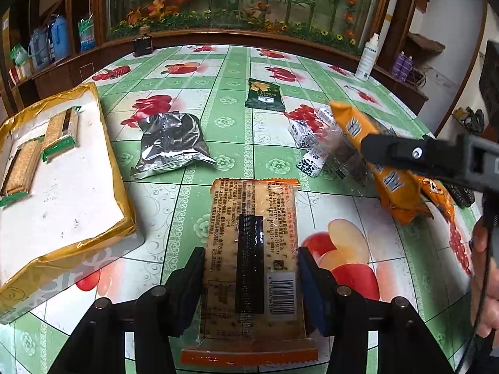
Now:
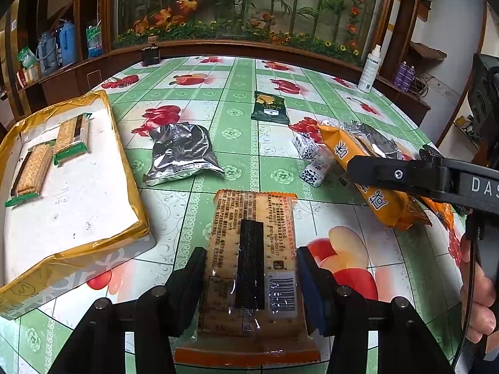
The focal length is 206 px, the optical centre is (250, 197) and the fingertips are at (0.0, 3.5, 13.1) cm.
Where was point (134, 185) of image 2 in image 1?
[120, 179]
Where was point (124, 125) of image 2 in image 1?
[114, 117]
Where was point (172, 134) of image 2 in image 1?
[161, 124]
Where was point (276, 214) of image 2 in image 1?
[277, 206]
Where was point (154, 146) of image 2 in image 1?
[143, 137]
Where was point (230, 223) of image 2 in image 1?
[227, 219]
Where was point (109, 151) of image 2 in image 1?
[97, 145]
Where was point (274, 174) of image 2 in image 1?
[270, 163]
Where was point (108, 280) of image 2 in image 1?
[97, 281]
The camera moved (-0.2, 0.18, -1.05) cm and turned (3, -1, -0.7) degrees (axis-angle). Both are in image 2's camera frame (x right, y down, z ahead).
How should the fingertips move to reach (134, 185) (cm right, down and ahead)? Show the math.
Same point in image 1: (120, 179)
Lens distortion: too large to triangulate
Depth by eye ≈ 13.2 cm
Right of the camera ≈ -8.4 cm
Down from the camera ≈ -0.9 cm
Offset = (right, down, depth) − fingertips = (-8.4, -0.9, 13.2) − (0.0, 3.5, 13.1) = (-8.4, -4.4, 0.1) cm
If I closed now, would that point be between the fingertips? no
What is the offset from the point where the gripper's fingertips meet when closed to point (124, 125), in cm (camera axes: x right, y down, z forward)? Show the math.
Same point in image 1: (114, 117)
Lens distortion: too large to triangulate
Depth by eye ≈ 23.4 cm
Right of the camera ≈ -17.5 cm
Down from the camera ≈ -10.0 cm
Offset = (right, down, depth) − fingertips = (-17.5, -10.0, 23.4) − (0.0, 3.5, 13.1) = (-17.5, -13.5, 10.3) cm
If I closed now, would that point be between the fingertips? no
